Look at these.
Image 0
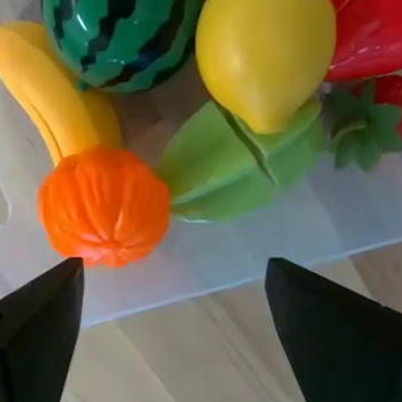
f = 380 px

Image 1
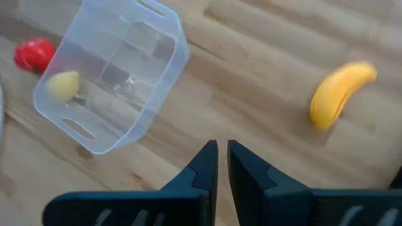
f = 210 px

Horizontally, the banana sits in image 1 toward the right.
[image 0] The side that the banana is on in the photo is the left.
